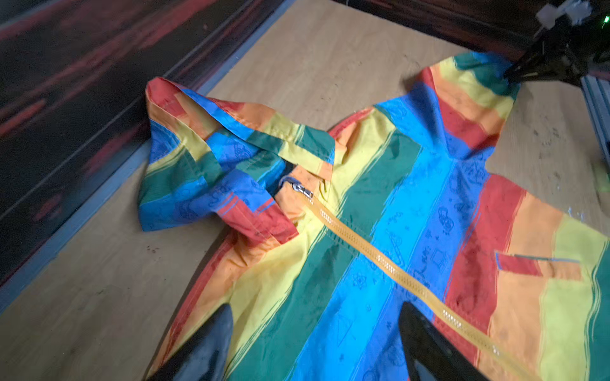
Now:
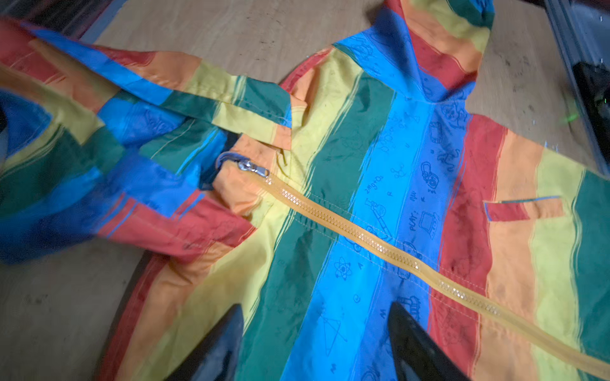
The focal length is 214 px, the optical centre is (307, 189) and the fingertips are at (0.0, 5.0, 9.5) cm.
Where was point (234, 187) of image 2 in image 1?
[288, 201]
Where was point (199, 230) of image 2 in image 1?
[265, 225]
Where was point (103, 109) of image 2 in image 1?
[208, 138]
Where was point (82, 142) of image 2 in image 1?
[196, 159]
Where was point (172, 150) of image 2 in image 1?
[253, 169]
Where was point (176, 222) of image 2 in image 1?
[256, 216]
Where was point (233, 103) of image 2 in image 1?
[294, 143]
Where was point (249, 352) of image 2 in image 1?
[278, 326]
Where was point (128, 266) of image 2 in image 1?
[209, 241]
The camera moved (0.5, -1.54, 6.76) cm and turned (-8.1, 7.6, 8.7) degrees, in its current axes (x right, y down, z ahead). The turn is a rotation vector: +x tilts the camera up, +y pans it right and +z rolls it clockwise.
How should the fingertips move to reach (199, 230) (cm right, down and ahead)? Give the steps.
Match in image 1: (265, 225)
Lens distortion: small
With the camera's turn undone = (265, 225) rotated by (8.1, -7.6, -8.7) degrees = (239, 203)
Parallax in x = 239 - 199 = 40 px
Pixels from centre = 239 - 307 = -68 px
Depth = (focal length × move right - pixels from centre × move ahead) / parallax = (214 × 0.5 - (-68) × 6.76) / 40 = (107 - (-459.68)) / 40 = 566.68 / 40 = 14.2 cm
Right of the camera = (x - centre x) × depth / focal length = (199 - 307) × 14.2 / 214 = -7.2 cm
Down from the camera = (y - centre y) × depth / focal length = (230 - 189) × 14.2 / 214 = 2.7 cm
Offset = (right, down, depth) - fingertips = (-7.2, 2.7, 14.2) - (0.0, 5.0, 9.5) = (-7.2, -2.3, 4.7) cm
Would the fingertips close on that exact spot? no
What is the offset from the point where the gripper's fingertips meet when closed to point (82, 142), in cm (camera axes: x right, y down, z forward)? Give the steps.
Match in image 1: (196, 159)
Lens distortion: small
With the camera's turn undone = (196, 159) rotated by (8.1, -7.6, -8.7) degrees = (147, 145)
Parallax in x = 147 - 82 = 65 px
Pixels from centre = 147 - 307 = -160 px
Depth = (focal length × move right - pixels from centre × move ahead) / parallax = (214 × 0.5 - (-160) × 6.76) / 65 = (107 - (-1081.6)) / 65 = 1188.6 / 65 = 18.3 cm
Right of the camera ≈ -19.3 cm
Down from the camera ≈ -3.8 cm
Offset = (right, down, depth) - fingertips = (-19.3, -3.8, 18.3) - (0.0, 5.0, 9.5) = (-19.3, -8.8, 8.8) cm
Would the fingertips close on that exact spot? no
